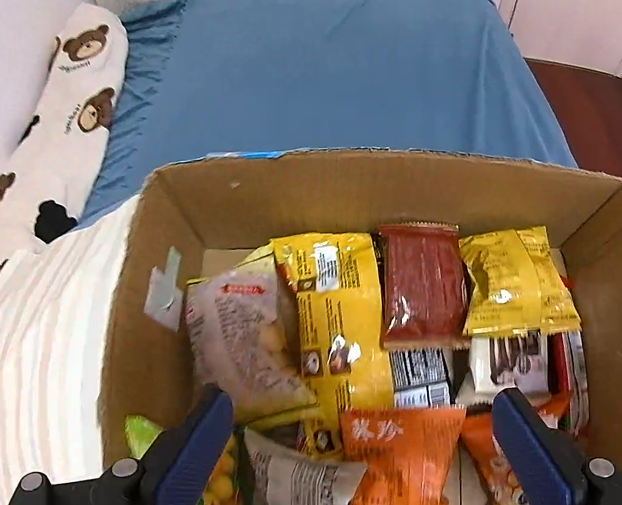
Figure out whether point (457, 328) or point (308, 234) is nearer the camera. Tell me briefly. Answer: point (457, 328)
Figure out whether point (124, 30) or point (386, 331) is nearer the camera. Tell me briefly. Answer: point (386, 331)
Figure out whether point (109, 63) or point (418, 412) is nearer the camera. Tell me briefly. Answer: point (418, 412)
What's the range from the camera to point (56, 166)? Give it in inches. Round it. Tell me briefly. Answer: Depth: 31 inches.
